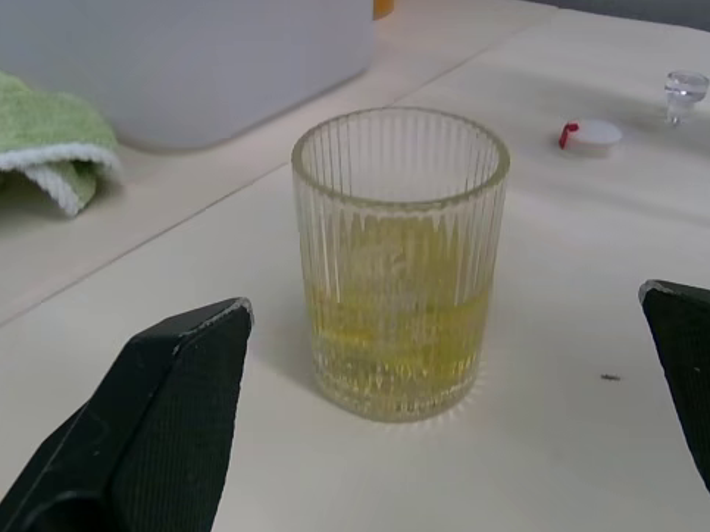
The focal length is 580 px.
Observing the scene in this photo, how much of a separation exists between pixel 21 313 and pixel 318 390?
143 millimetres

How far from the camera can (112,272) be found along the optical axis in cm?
29.1

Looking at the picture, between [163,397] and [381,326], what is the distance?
128 millimetres

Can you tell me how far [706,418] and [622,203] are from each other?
27.1 cm

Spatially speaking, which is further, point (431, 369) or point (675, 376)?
point (431, 369)

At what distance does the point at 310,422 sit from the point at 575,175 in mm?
233

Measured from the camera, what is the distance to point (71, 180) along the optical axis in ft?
1.045

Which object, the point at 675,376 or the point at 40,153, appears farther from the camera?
the point at 40,153

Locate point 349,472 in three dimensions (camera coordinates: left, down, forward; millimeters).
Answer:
(2, 70, 199)

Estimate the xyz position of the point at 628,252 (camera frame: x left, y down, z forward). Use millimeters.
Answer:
(-139, -7, 288)

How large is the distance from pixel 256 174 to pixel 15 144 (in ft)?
0.415

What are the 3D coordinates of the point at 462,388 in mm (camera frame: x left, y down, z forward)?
(-41, 47, 220)

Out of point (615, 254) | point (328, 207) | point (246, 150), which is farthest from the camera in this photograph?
point (246, 150)

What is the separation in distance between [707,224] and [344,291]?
23.1cm

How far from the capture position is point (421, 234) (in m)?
0.170

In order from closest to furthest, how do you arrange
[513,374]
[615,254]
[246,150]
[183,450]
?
[183,450] → [513,374] → [615,254] → [246,150]

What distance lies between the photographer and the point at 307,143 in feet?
0.638

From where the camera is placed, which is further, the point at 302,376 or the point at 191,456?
the point at 302,376

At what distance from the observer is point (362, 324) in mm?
194

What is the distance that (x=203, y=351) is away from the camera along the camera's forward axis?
81 mm

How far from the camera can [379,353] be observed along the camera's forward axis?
0.201 meters

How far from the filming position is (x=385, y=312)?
0.189m

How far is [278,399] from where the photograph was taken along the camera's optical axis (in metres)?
0.226
